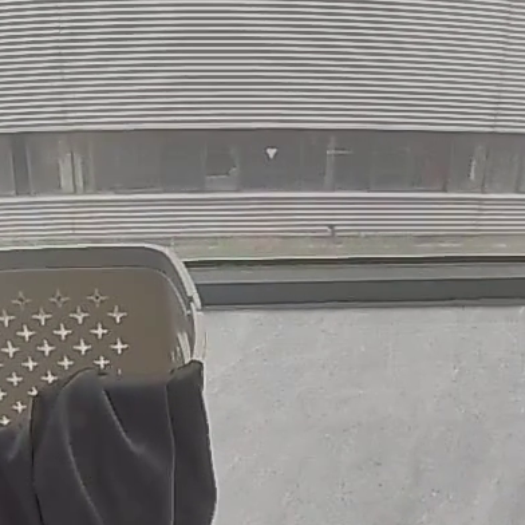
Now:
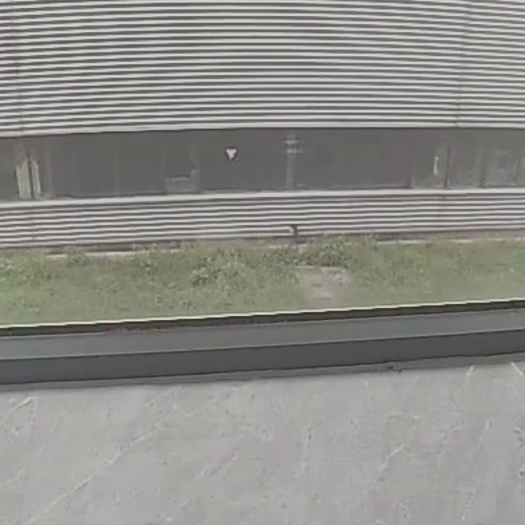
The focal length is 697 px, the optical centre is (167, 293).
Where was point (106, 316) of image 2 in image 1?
[216, 257]
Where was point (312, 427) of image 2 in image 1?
[394, 345]
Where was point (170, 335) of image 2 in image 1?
[271, 272]
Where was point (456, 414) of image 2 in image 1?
[510, 340]
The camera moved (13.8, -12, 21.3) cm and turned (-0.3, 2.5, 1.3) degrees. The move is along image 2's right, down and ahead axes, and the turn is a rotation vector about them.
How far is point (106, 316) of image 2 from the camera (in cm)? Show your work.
Same point in image 1: (216, 257)
Lens distortion: small
Without the rotation = (216, 257) rotated by (0.3, -2.5, -1.3) degrees = (185, 253)
Parallax in x = 185 - 106 = 79 px
Pixels from centre = 185 - 167 = 18 px
Depth = (focal length × move right - pixels from centre × move ahead) / parallax = (697 × 13.8 - 18 × 21.3) / 79 = (9618.6 - 383.4) / 79 = 9235.2 / 79 = 116.9 cm
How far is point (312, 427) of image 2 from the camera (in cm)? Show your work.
Same point in image 1: (394, 345)
Lens distortion: too large to triangulate
Depth by eye ≈ 100.5 cm
